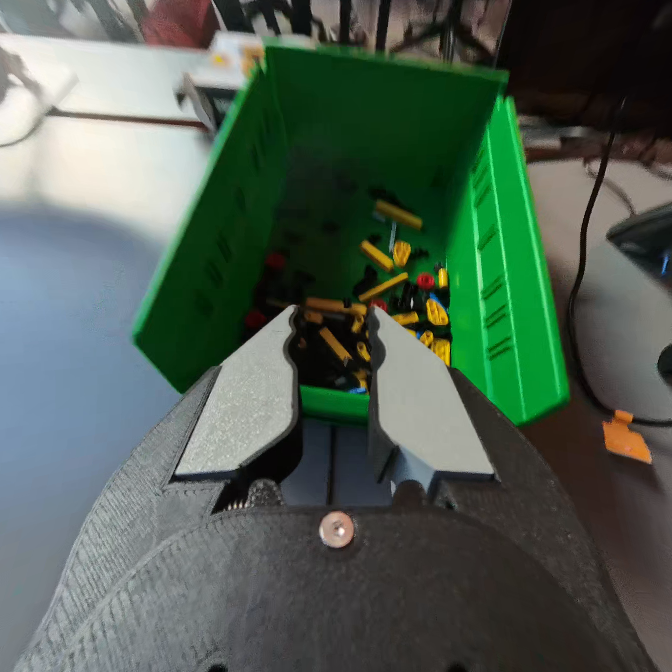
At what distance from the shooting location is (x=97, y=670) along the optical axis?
1.42 inches

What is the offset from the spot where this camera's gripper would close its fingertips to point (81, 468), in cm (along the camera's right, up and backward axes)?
(-17.7, -10.7, -4.4)

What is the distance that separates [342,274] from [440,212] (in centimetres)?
13.5

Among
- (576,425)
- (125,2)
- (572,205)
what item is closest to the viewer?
(576,425)

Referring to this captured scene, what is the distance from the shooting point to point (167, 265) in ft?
0.48

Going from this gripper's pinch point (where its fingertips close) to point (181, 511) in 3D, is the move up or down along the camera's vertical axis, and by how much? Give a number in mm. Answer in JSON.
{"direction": "down", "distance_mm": 49}

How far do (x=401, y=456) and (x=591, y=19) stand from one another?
166.8 cm

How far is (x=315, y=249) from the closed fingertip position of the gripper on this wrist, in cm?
14.2

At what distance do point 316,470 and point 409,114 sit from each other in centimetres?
31.7

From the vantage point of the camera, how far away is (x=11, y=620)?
165 millimetres

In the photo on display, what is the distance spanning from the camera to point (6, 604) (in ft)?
0.55

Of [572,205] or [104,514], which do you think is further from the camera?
[572,205]

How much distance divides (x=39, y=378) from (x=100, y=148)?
10.67 inches

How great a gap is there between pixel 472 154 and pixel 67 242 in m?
0.39

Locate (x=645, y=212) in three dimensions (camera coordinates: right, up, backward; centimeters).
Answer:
(28.4, 11.3, -25.8)

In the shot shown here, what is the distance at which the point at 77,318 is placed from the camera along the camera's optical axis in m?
0.24

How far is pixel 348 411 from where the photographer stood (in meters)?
0.17

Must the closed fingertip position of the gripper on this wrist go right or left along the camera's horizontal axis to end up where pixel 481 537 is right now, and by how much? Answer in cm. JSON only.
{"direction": "right", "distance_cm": 2.6}

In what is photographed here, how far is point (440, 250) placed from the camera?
0.927 feet

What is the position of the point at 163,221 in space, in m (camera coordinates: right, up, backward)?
(-0.174, 0.116, -0.285)

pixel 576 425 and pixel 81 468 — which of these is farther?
pixel 576 425

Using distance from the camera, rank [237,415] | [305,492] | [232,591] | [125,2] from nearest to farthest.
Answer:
1. [232,591]
2. [237,415]
3. [305,492]
4. [125,2]

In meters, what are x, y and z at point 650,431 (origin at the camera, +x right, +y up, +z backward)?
(0.245, -0.075, -0.220)

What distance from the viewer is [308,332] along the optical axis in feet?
0.78

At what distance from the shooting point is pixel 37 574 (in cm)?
17.3

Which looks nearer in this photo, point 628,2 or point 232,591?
point 232,591

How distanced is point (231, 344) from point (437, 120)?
0.901ft
